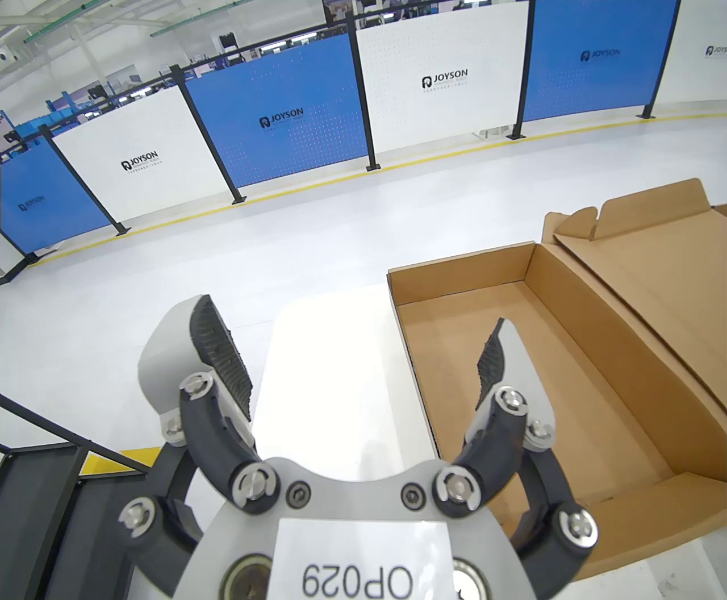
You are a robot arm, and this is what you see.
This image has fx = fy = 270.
1. Please tell me the depth of point (621, 153) as seen from the camera.
2.18 meters
2. Please tell me the depth of point (448, 50) as seen from the camera.
2.23 meters
3. Please tell me the depth of point (340, 439) as seen from the camera.
0.29 meters
4. Please tell me the depth of point (189, 56) as seen from the camera.
2.92 meters
5. Please tell me the depth of point (324, 76) as seen from the camera.
2.20 meters
6. Please tell me the depth of point (295, 93) as seen from the camera.
2.24 meters
7. What distance is there between point (189, 56) and point (340, 439)?
4.39 meters
8. Estimate the true distance between point (324, 76) and point (481, 66).
1.45 meters
